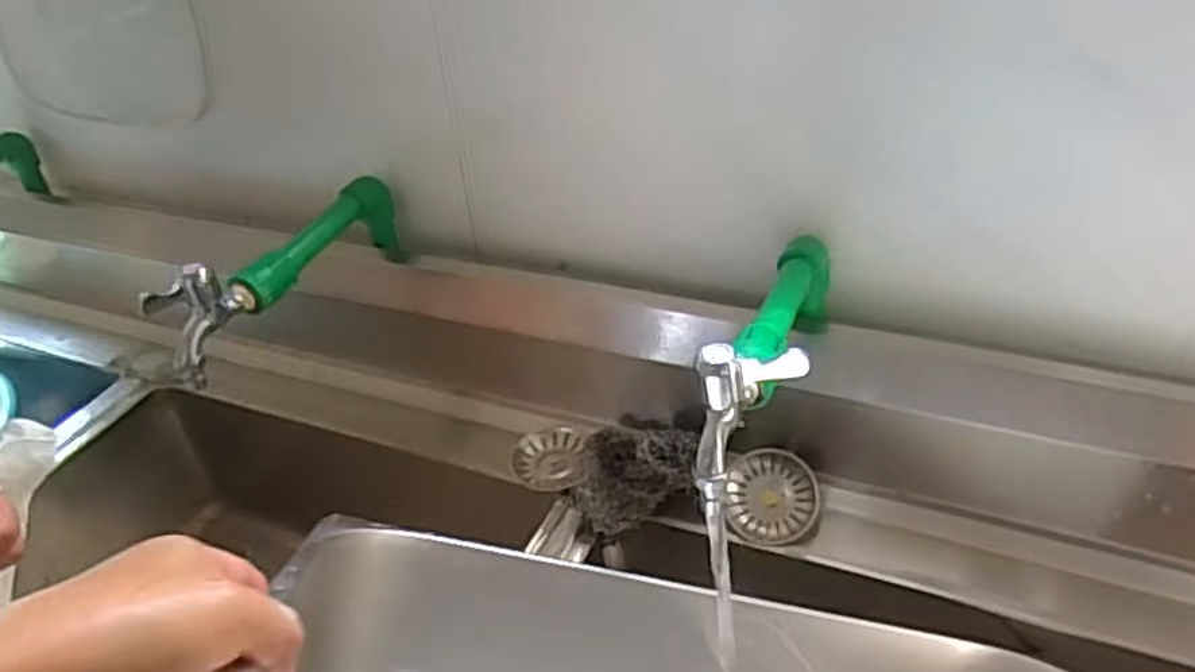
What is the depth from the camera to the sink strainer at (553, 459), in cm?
79.2
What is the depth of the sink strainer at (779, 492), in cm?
71.3
